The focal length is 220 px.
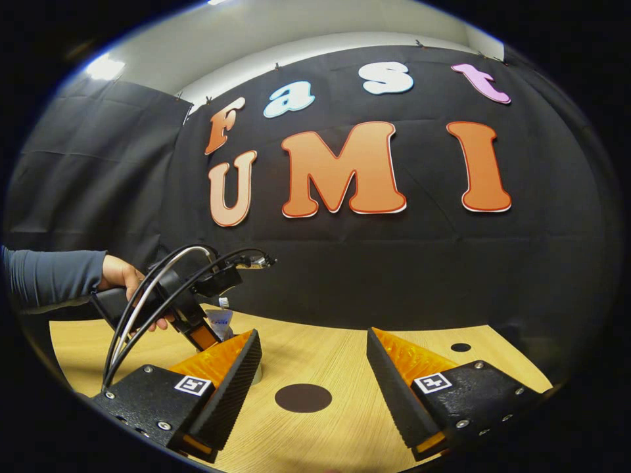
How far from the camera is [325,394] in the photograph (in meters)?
0.247

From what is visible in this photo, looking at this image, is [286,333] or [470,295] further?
[286,333]

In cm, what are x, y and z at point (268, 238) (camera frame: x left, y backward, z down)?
(14.9, -65.8, 0.6)

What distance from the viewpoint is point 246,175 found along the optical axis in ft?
2.267

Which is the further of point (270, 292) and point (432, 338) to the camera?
point (270, 292)

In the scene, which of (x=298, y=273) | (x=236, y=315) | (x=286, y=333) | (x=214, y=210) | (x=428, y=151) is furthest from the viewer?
(x=214, y=210)

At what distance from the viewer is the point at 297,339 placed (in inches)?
19.40

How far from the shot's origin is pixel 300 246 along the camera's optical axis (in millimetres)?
610

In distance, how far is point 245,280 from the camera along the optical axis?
71.3 cm

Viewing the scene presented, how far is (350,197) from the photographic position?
529 mm

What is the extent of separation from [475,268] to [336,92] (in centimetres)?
71.8

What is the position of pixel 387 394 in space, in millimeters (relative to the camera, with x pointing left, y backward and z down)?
(-40, -78, 96)

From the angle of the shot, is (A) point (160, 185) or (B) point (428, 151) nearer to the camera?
(B) point (428, 151)

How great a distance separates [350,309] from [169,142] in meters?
1.243

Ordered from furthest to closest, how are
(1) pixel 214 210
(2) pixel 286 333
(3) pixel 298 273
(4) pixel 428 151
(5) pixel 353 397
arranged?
(1) pixel 214 210, (3) pixel 298 273, (2) pixel 286 333, (4) pixel 428 151, (5) pixel 353 397

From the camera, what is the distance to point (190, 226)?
0.811 meters

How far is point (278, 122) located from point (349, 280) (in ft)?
2.084

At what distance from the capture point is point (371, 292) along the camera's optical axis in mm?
530

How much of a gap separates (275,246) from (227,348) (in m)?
0.547

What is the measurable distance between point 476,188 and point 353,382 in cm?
54.4

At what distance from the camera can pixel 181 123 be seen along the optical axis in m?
0.856

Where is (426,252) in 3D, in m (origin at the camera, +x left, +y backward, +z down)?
(-0.270, -0.459, 0.043)

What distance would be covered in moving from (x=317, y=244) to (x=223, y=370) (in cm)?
50.9
